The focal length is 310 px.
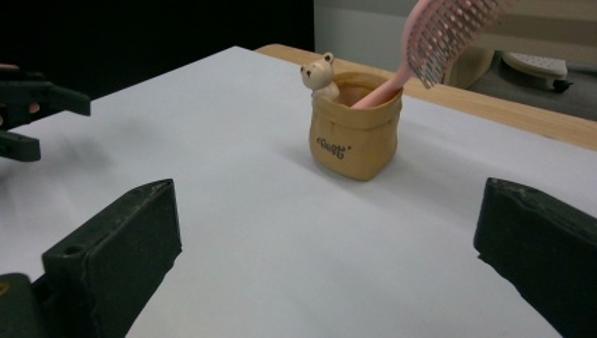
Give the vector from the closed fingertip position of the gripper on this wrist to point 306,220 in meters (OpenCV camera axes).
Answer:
(-0.002, 0.037, 0.144)

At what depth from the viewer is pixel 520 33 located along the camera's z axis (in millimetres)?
1145

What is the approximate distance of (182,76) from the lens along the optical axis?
0.534 metres

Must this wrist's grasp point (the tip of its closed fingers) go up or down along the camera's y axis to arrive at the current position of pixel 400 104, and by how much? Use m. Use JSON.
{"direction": "up", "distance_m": 0.060}

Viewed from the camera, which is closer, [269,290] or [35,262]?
[269,290]

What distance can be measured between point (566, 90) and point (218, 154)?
74.09 inches

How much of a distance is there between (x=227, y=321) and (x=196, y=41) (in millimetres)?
1426

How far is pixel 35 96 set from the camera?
321 mm

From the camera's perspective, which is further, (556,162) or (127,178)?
(127,178)

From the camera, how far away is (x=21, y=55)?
3.097 ft

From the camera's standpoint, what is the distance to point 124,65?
1.191m

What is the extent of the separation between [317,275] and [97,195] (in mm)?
241

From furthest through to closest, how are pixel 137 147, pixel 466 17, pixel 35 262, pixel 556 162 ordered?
pixel 137 147, pixel 556 162, pixel 35 262, pixel 466 17

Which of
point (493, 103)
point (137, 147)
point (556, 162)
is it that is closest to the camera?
point (556, 162)

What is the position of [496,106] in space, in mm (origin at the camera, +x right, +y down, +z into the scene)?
(260, -81, 399)

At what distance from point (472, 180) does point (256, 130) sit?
0.776 feet

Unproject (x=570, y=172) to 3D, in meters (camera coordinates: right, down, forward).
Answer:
(0.240, 0.004, 0.267)

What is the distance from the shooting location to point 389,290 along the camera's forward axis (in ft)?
0.663

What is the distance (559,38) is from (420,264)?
1.322 meters

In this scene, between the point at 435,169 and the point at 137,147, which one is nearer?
the point at 435,169

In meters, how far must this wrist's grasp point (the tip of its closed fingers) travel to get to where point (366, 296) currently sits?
0.124

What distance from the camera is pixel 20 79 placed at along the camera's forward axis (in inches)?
12.66

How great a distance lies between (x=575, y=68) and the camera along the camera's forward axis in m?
1.526

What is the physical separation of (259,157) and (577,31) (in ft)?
4.278

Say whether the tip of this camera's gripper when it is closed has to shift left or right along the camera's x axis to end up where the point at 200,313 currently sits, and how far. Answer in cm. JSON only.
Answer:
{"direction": "left", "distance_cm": 7.4}

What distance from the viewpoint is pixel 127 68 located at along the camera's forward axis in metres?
1.200

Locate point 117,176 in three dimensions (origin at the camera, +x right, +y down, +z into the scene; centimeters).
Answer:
(-19.6, 0.9, 33.1)
